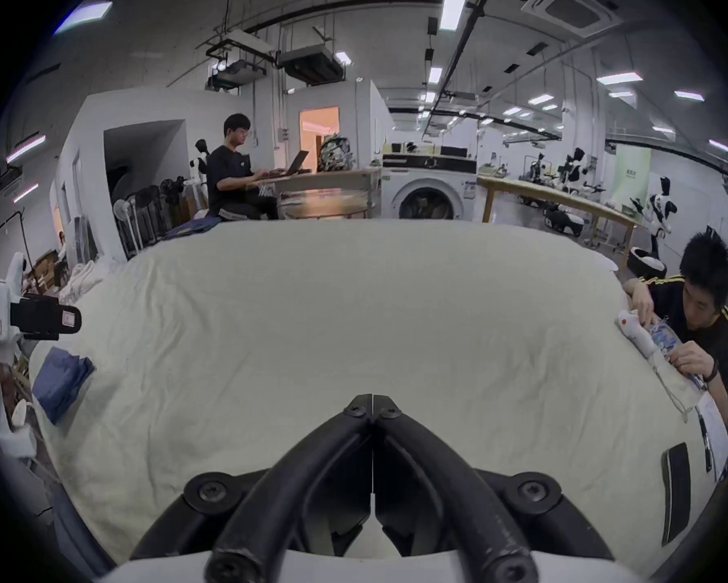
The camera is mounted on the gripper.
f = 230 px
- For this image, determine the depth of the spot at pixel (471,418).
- Approximately 0.218 m.
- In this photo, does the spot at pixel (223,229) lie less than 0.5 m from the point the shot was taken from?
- Nope.
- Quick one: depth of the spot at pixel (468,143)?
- Approximately 6.196 m.
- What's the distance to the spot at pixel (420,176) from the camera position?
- Approximately 1.247 m.
